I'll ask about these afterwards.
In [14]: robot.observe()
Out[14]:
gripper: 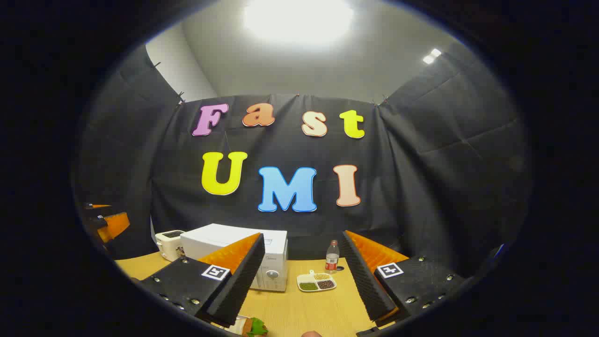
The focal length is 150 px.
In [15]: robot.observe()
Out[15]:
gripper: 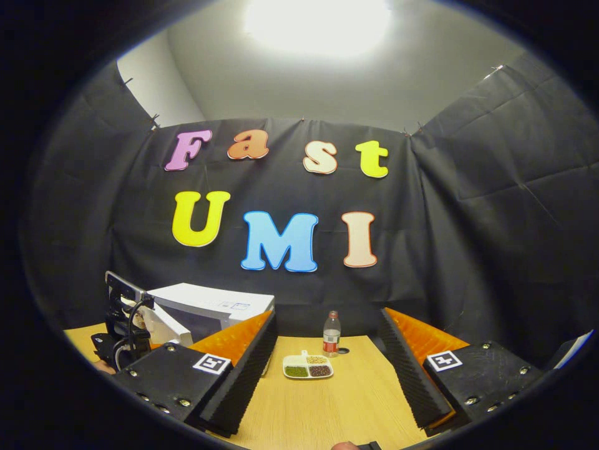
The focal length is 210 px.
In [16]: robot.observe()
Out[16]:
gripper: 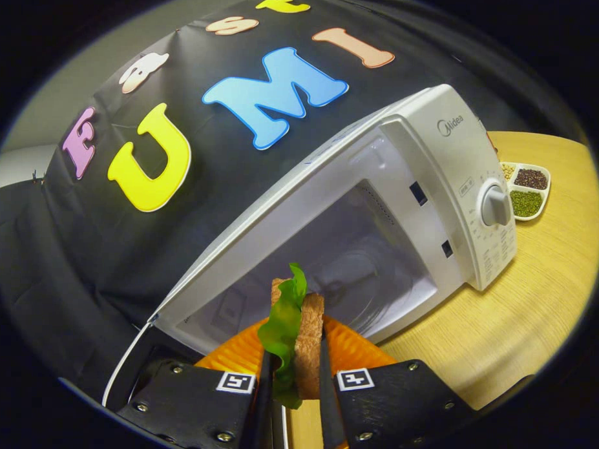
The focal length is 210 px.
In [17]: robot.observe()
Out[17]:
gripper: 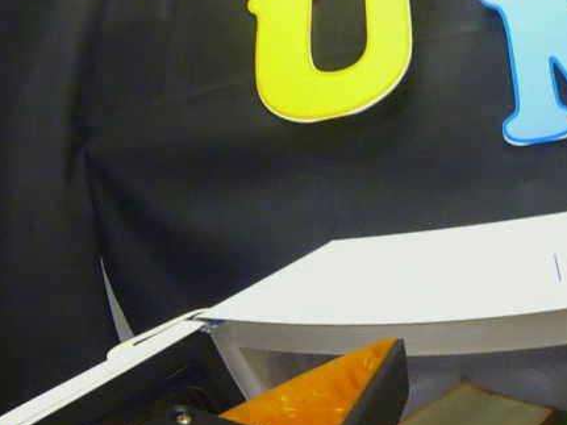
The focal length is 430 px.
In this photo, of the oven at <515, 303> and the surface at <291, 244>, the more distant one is the surface at <291, 244>.
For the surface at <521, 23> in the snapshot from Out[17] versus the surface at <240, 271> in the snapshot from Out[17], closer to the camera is the surface at <521, 23> in the snapshot from Out[17].
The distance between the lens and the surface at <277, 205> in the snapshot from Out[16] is 14.2 cm.
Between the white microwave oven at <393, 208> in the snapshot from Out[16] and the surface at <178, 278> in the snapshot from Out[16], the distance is 62.5 cm.
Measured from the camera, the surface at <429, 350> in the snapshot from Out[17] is 23.2 cm away.
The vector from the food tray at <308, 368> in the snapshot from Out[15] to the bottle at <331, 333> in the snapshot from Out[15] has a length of 16.3 cm.
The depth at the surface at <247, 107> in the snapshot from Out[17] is 71.2 cm.
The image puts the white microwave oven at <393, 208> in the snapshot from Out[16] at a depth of 15.1 cm.
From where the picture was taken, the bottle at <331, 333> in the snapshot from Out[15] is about 57.9 cm away.
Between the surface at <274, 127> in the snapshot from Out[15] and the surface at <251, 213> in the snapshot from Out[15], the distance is 60.4 cm.
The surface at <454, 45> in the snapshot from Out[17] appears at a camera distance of 52.3 cm.
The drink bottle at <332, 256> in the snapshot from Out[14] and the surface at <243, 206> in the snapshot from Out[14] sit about 56.7 cm from each other.
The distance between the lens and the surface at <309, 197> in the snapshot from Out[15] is 94.1 cm.
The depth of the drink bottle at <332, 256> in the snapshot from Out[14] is 56.7 cm.
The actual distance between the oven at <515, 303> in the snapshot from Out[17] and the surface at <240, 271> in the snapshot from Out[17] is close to 59.0 cm.
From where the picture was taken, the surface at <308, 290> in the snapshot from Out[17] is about 35.5 cm away.
